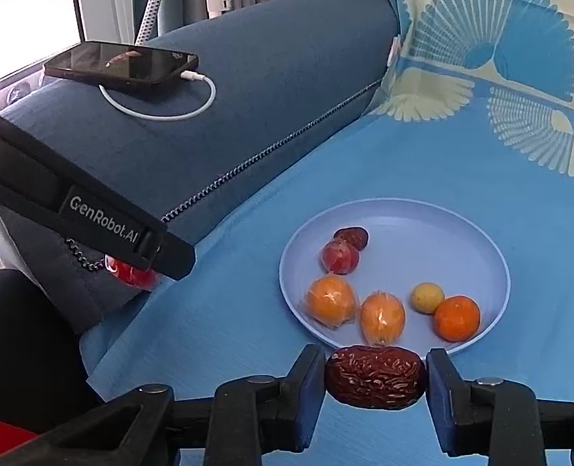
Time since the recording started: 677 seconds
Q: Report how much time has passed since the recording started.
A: 677 seconds have passed since the recording started.
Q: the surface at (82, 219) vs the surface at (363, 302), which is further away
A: surface at (363, 302)
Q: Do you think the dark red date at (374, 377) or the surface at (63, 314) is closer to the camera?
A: dark red date at (374, 377)
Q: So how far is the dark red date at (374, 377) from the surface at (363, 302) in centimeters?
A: 28.5
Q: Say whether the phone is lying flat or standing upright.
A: The phone is lying flat.
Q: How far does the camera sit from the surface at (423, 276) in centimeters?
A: 42.6
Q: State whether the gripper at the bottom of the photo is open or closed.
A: The gripper is closed around a dark, wrinkled item.
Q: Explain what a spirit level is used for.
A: A spirit level is used to check whether a surface is perfectly horizontal or vertical.
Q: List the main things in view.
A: Plate, small fruit-like items, phone, white cable, blue cloth, gripper
